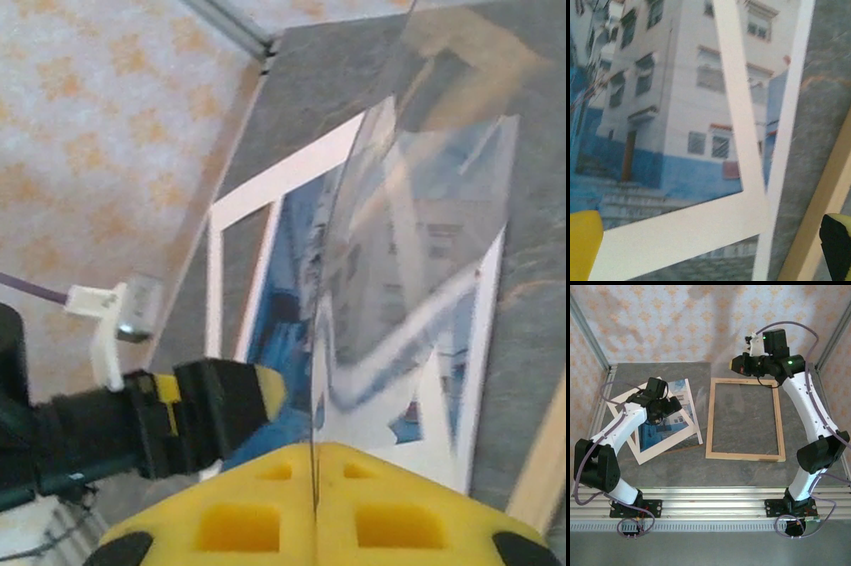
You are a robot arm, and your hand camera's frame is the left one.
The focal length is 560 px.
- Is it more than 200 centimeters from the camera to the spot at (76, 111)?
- Nope
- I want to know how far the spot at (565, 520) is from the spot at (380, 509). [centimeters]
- Around 36.4 centimeters, point to point.
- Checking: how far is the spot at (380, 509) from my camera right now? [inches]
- Looks like 2.8 inches.
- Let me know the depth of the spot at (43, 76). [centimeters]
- Maybe 67.1 centimeters.
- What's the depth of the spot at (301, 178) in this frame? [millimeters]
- Looks like 650 millimeters.
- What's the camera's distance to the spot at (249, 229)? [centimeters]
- It's roughly 69.4 centimeters from the lens.
